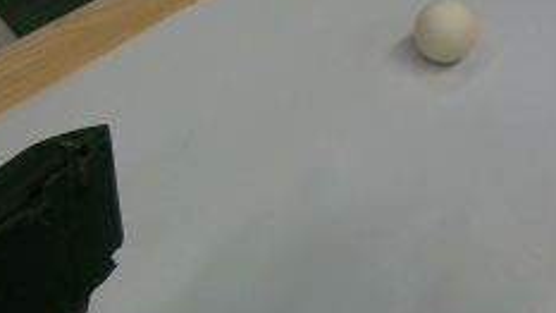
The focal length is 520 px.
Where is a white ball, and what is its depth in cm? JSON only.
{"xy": [447, 27], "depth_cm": 31.5}
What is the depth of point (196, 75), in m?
0.345
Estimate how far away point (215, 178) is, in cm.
29.0
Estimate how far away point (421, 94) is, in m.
0.324
